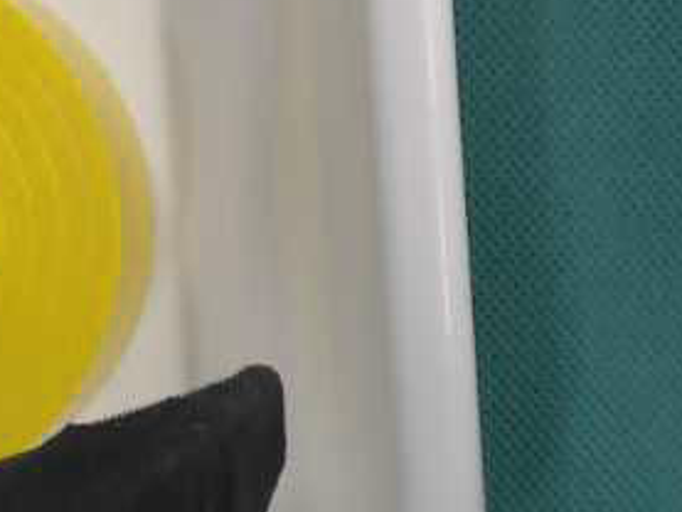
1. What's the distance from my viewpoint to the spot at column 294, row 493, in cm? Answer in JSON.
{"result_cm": 21.6}
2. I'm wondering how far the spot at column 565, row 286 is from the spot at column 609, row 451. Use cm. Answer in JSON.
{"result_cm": 2.4}
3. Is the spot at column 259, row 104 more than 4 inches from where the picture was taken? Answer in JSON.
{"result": true}
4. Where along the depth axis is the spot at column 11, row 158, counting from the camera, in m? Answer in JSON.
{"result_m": 0.201}
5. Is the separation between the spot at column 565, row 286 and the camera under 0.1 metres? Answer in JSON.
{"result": false}
